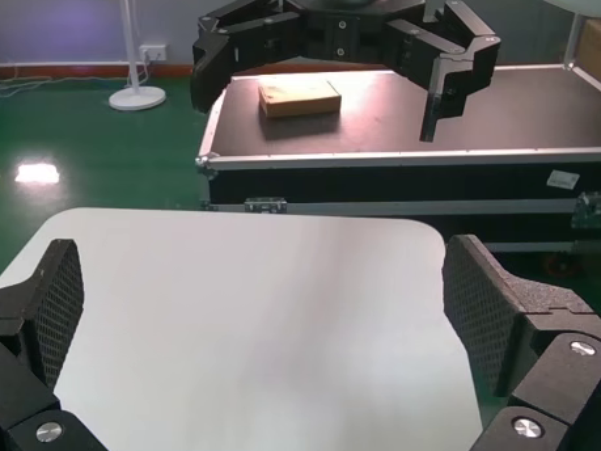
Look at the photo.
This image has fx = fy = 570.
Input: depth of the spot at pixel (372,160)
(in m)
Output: 1.623 metres
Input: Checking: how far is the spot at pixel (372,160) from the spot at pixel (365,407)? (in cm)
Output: 113.5 centimetres
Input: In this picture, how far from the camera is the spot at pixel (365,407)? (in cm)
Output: 55.2 centimetres
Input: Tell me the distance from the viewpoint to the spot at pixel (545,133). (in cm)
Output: 172.1 centimetres
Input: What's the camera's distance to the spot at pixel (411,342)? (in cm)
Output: 62.4 centimetres
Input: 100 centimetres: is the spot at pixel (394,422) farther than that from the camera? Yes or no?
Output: no
